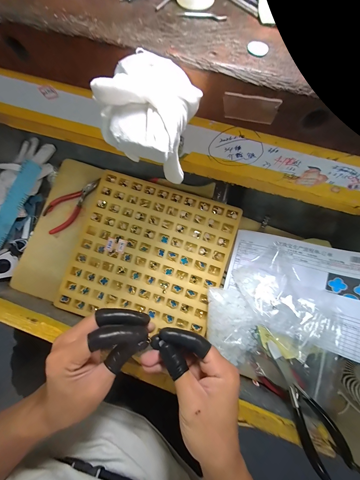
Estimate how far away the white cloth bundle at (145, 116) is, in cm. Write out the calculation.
Opposite edges: (137, 48), (180, 183)
Actual size across the view: about 12.5 cm
Size in pixels = sqrt((180 - 137)^2 + (183 - 48)^2) = 142 px
Focal length: about 200 px
Depth = focal length * actual size / size in pixels = 200 * 12.5 / 142 = 17.6 cm
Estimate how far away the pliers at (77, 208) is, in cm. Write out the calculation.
Opposite edges: (42, 213), (98, 186)
Actual size across the view: about 11.5 cm
Size in pixels = sqrt((98 - 42)^2 + (213 - 186)^2) = 62 px
Depth = focal length * actual size / size in pixels = 200 * 11.5 / 62 = 37.1 cm
